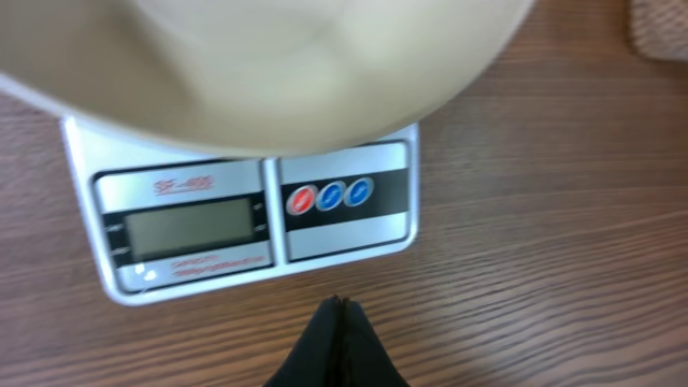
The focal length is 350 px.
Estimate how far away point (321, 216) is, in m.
0.172
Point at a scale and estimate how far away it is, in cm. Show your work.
Location: (206, 224)
Edge pixels: (82, 211), (418, 218)
Span in the image = √((418 − 82)² + (218 − 211)²) = 336 px
Actual span ≈ 15.4 cm
Depth = focal length × actual span / span in the image = 350 × 15.4 / 336 = 16.0 cm
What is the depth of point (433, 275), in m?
0.217
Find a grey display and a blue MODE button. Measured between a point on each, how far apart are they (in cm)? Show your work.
Grey display: at (180, 229), depth ≈ 15.2 cm
Blue MODE button: at (359, 191), depth ≈ 17.4 cm
Difference across the image ≈ 8.1 cm
Depth difference = 17.4 − 15.2 = 2.2 cm
Distance = √(difference across the image² + depth difference²) = √(8.1² + 2.2²) = 8.4 cm
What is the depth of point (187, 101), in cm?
11.1
